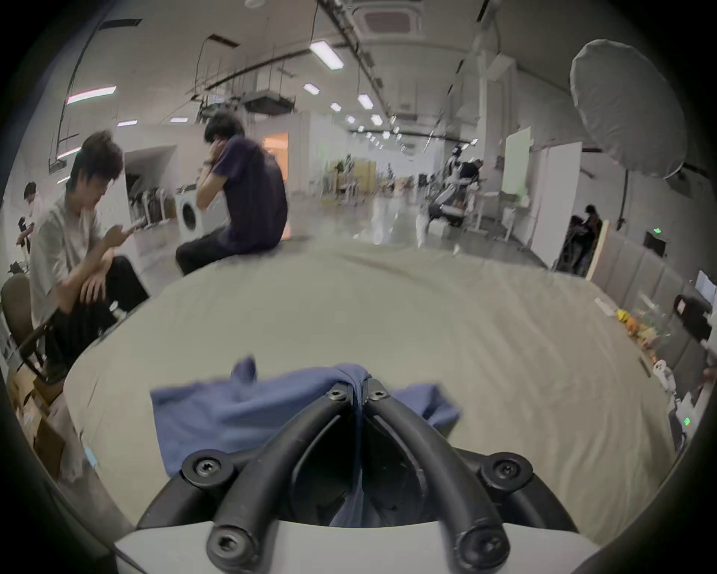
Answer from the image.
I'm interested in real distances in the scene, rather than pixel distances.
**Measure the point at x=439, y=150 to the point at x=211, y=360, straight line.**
approx. 287.7 in

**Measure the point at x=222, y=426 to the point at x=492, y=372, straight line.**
approx. 18.4 in

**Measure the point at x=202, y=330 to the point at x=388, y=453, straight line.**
approx. 20.8 in

